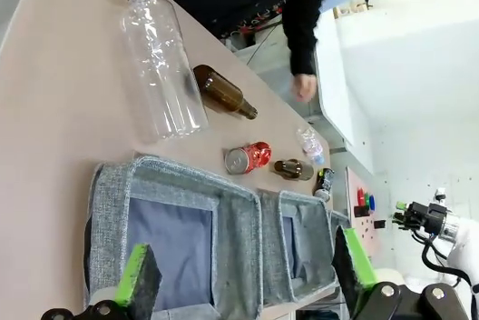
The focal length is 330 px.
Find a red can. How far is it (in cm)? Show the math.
Position in the image: (242, 159)
Edge pixels: (245, 146), (251, 170)
Size in pixels = √((251 - 245)² + (170 - 146)²) = 25 px
Actual size ≈ 4.6 cm
Distance from the camera = focal length × actual size / size in pixels = 330 × 4.6 / 25 = 60.7 cm
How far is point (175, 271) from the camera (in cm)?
46.9
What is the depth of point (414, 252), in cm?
290.3
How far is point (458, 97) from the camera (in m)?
2.628
